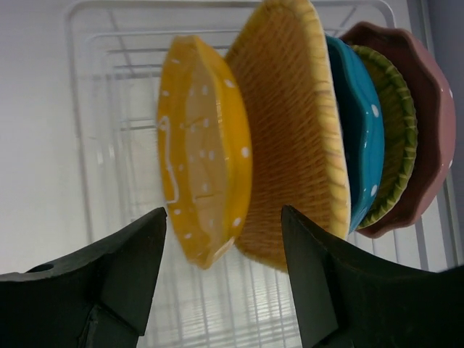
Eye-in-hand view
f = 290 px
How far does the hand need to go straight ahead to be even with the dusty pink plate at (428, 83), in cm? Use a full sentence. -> The remaining forward travel before the fingers are even with the dusty pink plate at (428, 83) is 9.3cm.
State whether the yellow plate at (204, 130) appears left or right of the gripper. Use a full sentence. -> From the hand's current position, the yellow plate at (204, 130) is to the left.
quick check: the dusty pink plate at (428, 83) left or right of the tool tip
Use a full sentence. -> The dusty pink plate at (428, 83) is positioned to the gripper's right.
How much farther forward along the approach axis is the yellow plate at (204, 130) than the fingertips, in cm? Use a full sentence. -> The approach-axis offset between the TCP and the yellow plate at (204, 130) is 7.3cm.
